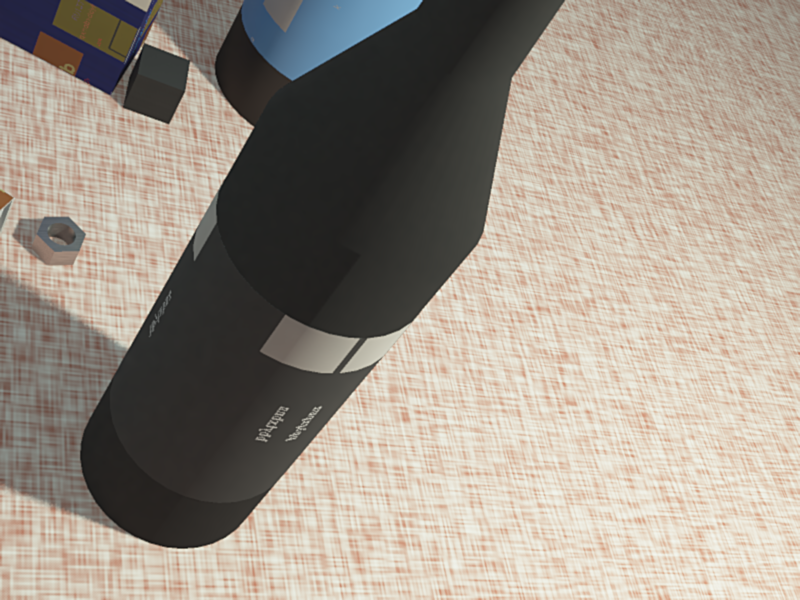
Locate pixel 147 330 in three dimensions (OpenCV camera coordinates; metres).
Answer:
(-0.088, 0.011, 0.399)

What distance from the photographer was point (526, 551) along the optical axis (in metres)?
0.54

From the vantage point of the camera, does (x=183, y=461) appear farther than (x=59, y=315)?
No

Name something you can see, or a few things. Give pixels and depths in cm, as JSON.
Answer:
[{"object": "block", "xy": [156, 84], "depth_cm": 56.8}]

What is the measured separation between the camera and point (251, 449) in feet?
1.30

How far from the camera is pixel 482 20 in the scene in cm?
28.9

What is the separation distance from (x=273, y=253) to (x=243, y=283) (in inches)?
0.73

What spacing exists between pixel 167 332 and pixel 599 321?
341 mm

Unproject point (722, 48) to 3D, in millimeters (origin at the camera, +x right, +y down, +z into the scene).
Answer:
(269, -210, 961)

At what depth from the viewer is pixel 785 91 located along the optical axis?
0.97 m

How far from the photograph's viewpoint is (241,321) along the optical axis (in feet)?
1.16

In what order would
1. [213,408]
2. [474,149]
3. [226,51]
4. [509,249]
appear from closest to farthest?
[474,149] < [213,408] < [226,51] < [509,249]

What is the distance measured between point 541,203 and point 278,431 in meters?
0.36

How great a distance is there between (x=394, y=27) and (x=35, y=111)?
295 mm

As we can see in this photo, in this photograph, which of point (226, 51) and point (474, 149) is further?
point (226, 51)

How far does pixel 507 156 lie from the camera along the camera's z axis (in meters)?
0.72

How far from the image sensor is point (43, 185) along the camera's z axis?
0.53 metres

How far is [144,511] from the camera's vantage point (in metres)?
0.43
